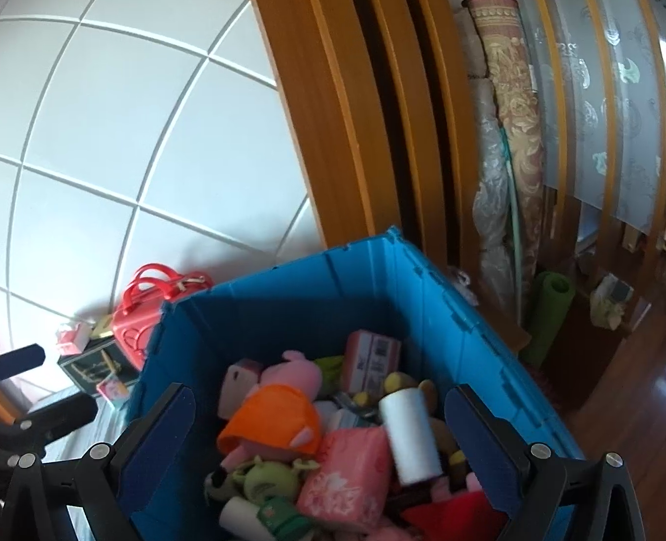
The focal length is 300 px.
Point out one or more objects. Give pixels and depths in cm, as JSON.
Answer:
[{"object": "pink packet", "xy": [351, 478], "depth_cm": 24.1}, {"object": "white roll", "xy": [410, 434], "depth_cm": 27.0}]

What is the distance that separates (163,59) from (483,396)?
35.58 inches

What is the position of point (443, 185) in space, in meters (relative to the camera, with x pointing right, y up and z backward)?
(0.324, 0.254, -0.830)

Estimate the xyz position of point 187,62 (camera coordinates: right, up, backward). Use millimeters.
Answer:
(-348, 526, -557)

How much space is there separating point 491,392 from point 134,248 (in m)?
0.86

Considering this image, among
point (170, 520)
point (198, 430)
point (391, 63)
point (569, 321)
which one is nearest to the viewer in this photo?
point (170, 520)

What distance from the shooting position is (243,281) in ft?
1.56

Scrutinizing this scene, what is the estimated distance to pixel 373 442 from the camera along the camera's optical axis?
0.27 metres

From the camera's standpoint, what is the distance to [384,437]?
28.1 cm

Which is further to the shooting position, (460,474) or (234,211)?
(234,211)

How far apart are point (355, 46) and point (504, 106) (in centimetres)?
52.1

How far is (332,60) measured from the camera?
56.0cm

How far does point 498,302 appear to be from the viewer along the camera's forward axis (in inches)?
40.25

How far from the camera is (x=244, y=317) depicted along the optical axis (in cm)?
49.7

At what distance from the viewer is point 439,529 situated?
18.8cm

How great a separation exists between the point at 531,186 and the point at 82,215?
1367 millimetres

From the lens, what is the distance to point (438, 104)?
0.70 m

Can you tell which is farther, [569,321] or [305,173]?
[569,321]
